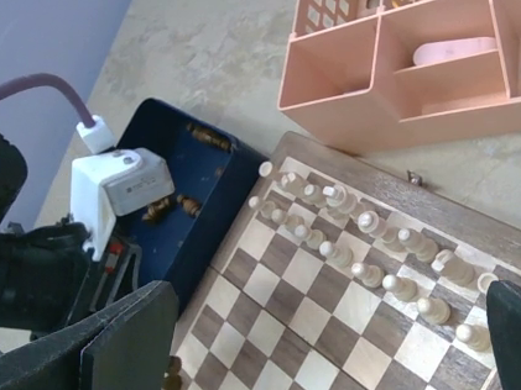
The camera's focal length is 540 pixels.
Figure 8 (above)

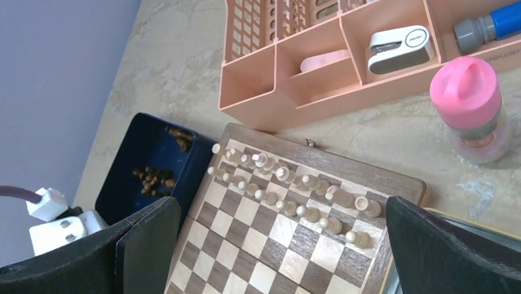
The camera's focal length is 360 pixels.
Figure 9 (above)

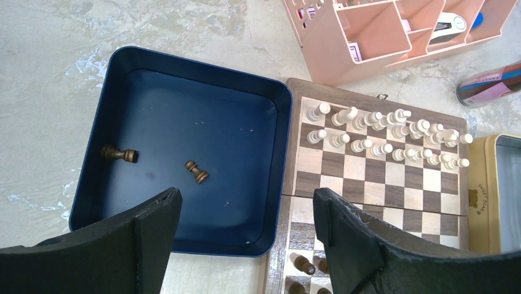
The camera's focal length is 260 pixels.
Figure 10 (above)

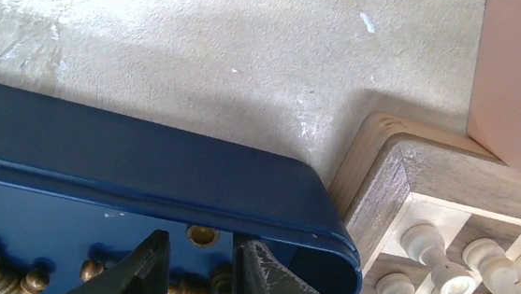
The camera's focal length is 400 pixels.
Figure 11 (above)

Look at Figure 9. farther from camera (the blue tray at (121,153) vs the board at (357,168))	blue tray
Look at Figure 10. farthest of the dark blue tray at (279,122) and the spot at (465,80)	spot at (465,80)
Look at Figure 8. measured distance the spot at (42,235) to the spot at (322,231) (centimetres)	20
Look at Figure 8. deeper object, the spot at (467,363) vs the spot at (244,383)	spot at (244,383)
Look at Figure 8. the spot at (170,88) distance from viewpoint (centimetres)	70
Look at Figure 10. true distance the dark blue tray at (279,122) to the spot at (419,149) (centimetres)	20
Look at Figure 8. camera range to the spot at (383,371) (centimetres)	35
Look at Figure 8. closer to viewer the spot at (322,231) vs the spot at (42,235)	spot at (42,235)
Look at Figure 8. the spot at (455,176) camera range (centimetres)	39
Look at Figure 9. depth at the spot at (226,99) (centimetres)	44
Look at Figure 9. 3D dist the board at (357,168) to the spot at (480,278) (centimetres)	29
